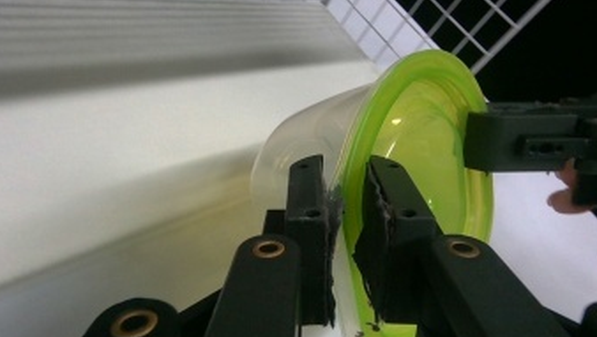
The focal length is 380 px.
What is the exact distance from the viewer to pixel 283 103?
0.848ft

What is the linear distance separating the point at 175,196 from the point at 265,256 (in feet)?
0.403

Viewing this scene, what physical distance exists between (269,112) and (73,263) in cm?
14.0

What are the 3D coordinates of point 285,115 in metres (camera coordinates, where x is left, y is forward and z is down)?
(0.009, 0.252, -0.035)

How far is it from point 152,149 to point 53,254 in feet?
0.214

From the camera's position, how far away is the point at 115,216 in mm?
162

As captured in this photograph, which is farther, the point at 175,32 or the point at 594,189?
the point at 175,32

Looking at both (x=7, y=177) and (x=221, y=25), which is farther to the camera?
(x=221, y=25)

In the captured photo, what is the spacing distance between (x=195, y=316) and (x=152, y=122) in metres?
0.152

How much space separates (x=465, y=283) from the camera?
0.060m

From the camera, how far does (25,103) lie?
0.562 ft

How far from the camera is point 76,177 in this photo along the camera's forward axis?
16.3 centimetres

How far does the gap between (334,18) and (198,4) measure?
142mm

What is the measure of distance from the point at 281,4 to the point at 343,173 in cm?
26.7

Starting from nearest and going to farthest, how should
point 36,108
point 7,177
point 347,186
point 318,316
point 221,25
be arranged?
1. point 318,316
2. point 347,186
3. point 7,177
4. point 36,108
5. point 221,25

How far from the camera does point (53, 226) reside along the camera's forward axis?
14.8 cm

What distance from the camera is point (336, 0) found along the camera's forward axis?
38.7 centimetres

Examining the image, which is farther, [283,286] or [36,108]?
[36,108]

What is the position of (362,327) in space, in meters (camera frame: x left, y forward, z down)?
(-0.018, 0.104, 0.044)

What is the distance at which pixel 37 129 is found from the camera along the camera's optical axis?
0.167m

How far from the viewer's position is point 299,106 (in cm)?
26.5

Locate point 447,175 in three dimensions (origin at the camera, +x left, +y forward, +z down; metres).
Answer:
(-0.066, 0.167, 0.003)

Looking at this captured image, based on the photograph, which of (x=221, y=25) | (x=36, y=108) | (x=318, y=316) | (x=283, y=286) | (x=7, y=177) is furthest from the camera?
(x=221, y=25)
